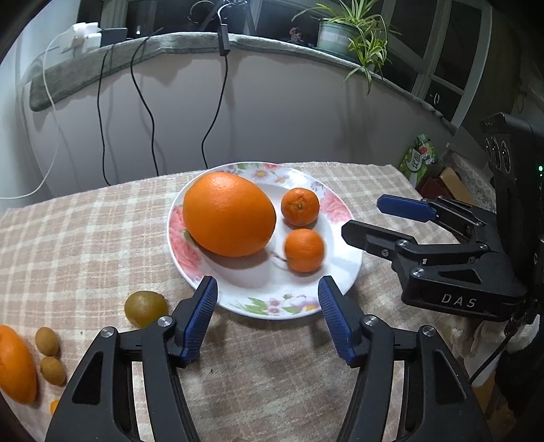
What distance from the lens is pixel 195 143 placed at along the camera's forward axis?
408 millimetres

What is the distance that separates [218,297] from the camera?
12.8 centimetres

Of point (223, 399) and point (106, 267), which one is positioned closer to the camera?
point (223, 399)

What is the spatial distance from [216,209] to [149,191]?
0.467ft

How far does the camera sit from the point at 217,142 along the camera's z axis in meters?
0.427

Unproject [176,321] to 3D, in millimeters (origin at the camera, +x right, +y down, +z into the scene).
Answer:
(-38, 40, 75)

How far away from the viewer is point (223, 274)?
15.9 centimetres

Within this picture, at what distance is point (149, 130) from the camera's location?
13.41 inches

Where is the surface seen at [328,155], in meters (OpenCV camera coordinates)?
(0.177, -0.205, 0.570)

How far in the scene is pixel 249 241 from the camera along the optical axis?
0.154 m

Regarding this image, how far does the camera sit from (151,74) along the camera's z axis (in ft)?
0.846

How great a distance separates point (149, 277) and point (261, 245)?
0.337ft

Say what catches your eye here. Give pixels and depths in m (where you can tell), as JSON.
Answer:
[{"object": "beige checked tablecloth", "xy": [85, 245]}, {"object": "floral plate", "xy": [350, 269], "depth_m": 0.166}, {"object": "greenish-brown round fruit", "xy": [145, 308], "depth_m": 0.116}]

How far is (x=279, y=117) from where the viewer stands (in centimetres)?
42.9

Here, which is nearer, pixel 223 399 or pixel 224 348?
pixel 223 399

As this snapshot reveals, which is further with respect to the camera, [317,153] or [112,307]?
[317,153]

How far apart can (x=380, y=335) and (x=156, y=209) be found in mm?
228

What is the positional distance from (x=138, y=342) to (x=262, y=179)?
0.674 feet
